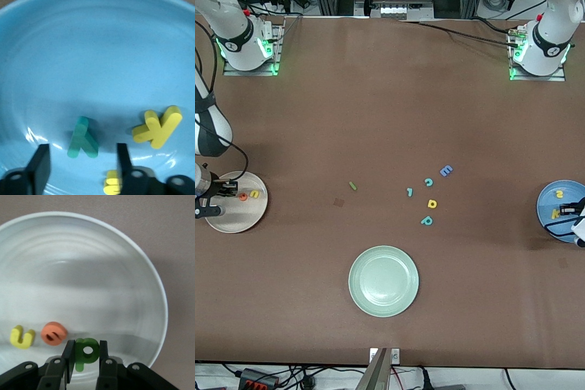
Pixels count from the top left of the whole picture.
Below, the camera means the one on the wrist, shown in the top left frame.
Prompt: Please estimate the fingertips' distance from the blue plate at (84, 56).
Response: roughly 75 millimetres

